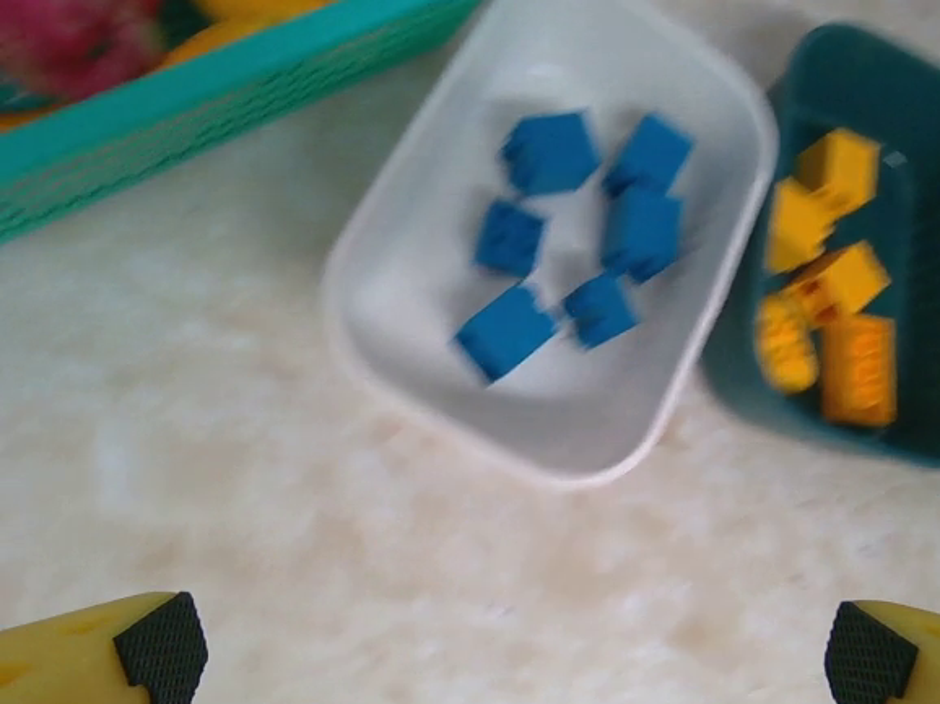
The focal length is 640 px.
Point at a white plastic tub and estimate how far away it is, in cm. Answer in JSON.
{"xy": [553, 64], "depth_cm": 36.1}
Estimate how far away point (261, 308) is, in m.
0.314
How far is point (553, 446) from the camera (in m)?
0.329
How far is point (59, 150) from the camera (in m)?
0.203
